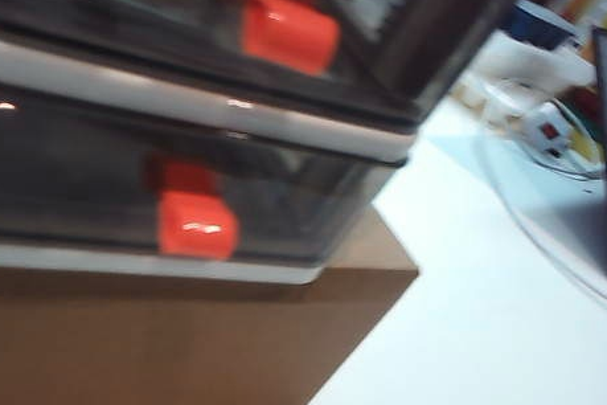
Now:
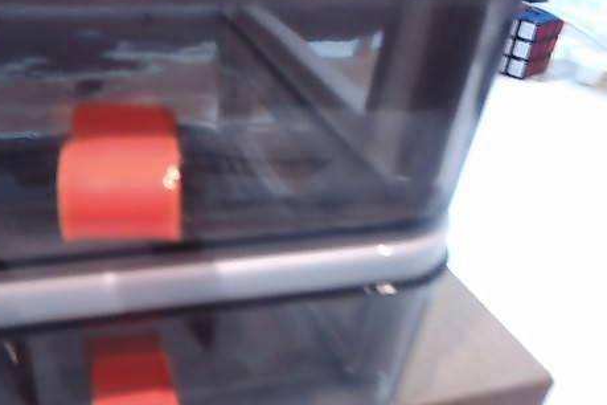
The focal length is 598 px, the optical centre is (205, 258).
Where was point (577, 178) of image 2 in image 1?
[422, 160]
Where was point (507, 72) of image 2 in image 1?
hidden
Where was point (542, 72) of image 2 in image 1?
hidden
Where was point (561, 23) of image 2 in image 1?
hidden
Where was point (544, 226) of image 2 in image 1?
[393, 190]
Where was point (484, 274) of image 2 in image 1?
hidden
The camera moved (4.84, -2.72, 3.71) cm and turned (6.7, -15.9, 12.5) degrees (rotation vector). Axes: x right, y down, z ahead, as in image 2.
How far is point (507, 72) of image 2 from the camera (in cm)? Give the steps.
Match in image 1: hidden, so can't triangulate
Depth by eye ≈ 68.3 cm
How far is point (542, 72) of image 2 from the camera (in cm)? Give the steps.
Match in image 1: hidden, so can't triangulate
Depth by eye ≈ 69.0 cm
